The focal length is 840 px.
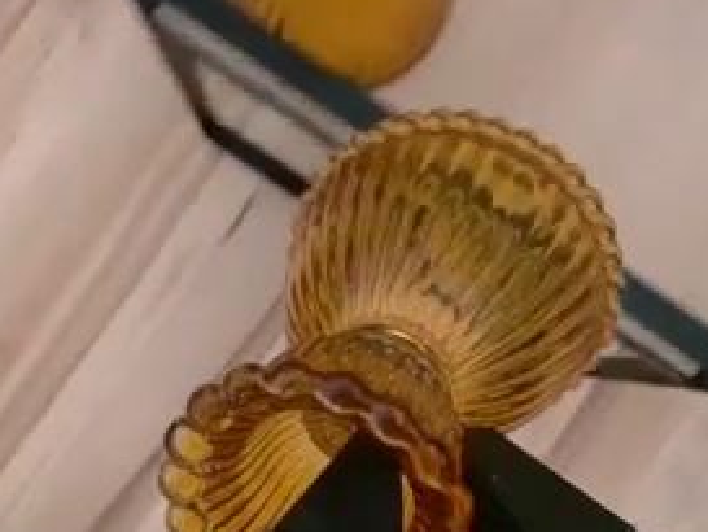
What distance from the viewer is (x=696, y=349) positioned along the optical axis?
22.0 cm

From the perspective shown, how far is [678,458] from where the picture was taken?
1.315ft

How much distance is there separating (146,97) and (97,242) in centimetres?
7.2

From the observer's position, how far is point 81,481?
1.279 ft

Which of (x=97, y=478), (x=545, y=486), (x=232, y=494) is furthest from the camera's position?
(x=97, y=478)

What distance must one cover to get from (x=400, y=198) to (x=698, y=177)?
15.0 centimetres

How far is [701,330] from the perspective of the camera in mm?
221

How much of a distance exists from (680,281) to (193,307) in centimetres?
22.5

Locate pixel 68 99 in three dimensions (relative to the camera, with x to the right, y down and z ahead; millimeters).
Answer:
(-134, -77, 400)

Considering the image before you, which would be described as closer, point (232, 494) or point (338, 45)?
point (232, 494)

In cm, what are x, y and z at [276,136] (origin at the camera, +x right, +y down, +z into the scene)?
(-3.1, -5.1, 33.8)

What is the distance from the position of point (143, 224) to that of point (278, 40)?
0.644 ft

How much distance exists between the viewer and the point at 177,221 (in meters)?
0.398

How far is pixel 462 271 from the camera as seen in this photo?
0.445 ft

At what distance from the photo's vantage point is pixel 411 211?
0.469 feet

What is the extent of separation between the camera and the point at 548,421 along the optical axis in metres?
0.400

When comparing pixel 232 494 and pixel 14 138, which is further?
pixel 14 138

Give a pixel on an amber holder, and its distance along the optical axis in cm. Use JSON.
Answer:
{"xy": [447, 266], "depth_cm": 13.6}
